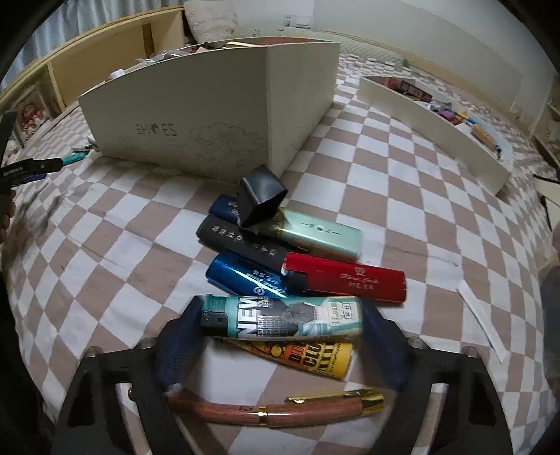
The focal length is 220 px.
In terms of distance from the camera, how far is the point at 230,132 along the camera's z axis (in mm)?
135

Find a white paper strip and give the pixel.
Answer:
(484, 323)

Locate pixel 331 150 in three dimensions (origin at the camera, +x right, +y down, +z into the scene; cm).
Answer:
(5.2, -9.3, 20.7)

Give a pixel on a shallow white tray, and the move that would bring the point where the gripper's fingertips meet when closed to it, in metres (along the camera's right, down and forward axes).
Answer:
[438, 126], offset (0.230, -0.204, 0.093)

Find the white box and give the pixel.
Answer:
(196,116)

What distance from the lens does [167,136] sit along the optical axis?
15.6 cm

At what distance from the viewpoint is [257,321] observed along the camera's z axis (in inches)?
3.79

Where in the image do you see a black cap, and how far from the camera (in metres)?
(261,196), 0.115 metres

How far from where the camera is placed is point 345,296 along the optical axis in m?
0.109

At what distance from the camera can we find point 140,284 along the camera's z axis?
124mm

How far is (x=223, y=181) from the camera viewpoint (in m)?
0.177

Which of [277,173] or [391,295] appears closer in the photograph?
[391,295]

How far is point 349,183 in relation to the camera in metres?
0.178

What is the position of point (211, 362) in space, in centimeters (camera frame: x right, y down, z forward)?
(-3.8, 6.7, 10.0)

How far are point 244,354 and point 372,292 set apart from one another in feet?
0.259

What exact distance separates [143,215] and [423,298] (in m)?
0.226

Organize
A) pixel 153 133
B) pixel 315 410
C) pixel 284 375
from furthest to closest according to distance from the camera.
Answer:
pixel 153 133, pixel 284 375, pixel 315 410

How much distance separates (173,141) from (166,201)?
0.054 metres

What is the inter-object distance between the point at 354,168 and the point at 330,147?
3.9cm

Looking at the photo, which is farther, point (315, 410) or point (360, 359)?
point (360, 359)

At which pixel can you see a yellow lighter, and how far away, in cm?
[308,357], 9.3 cm

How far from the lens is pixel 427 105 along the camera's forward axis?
29.2cm

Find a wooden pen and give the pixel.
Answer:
[277, 413]
